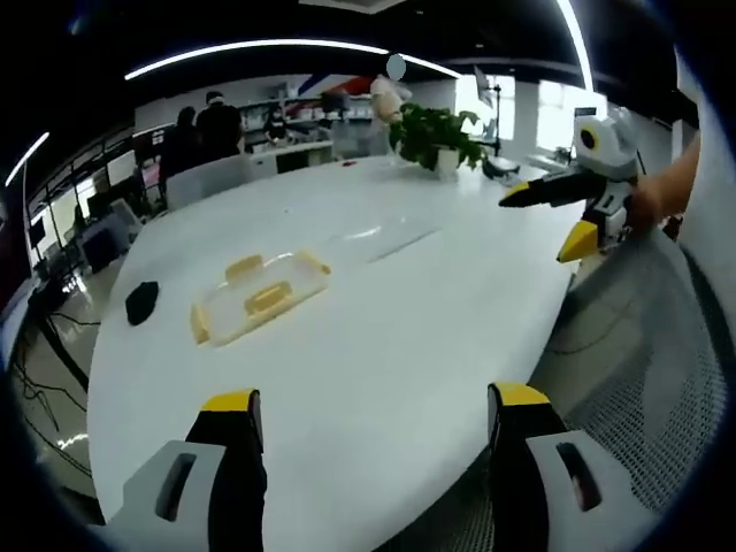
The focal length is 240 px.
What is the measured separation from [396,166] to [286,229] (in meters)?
0.756

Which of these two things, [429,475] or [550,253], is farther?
[550,253]

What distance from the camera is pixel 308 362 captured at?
218 mm

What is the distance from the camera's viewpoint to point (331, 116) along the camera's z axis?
12.069ft

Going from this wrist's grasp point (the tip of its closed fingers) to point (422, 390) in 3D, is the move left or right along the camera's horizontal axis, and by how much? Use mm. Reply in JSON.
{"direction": "right", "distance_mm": 44}

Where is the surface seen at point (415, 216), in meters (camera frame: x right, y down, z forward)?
(0.089, -0.129, 0.506)

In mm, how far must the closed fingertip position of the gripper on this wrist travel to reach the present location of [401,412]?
82

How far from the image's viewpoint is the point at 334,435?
159 mm

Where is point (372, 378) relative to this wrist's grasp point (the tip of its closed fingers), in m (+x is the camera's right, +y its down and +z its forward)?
(0.001, 0.040, 0.079)

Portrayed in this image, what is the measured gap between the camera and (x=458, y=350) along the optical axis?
225mm

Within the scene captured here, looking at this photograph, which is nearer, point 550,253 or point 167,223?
point 550,253

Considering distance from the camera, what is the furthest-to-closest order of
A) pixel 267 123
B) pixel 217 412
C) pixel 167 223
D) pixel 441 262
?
pixel 267 123, pixel 167 223, pixel 441 262, pixel 217 412

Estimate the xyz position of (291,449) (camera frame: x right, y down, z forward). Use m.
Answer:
(-0.064, 0.133, 0.147)

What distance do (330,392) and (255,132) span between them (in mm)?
4799

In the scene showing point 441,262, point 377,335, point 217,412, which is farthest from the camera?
point 441,262

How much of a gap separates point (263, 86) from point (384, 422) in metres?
5.125

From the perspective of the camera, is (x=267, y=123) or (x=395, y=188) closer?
(x=395, y=188)

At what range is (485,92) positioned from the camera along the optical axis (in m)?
1.593

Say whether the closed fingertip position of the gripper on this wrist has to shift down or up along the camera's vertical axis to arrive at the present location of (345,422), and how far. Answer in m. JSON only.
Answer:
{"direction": "down", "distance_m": 0.065}

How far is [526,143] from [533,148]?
196 mm

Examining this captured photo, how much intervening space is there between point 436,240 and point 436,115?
60.3 cm

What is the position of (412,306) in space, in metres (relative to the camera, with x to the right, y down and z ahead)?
(0.044, 0.034, 0.281)

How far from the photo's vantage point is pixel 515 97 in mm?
3542

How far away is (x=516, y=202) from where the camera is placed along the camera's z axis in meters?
0.248

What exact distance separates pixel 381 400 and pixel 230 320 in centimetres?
20.4

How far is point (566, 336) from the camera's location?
21.8cm

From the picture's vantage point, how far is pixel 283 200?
652 millimetres
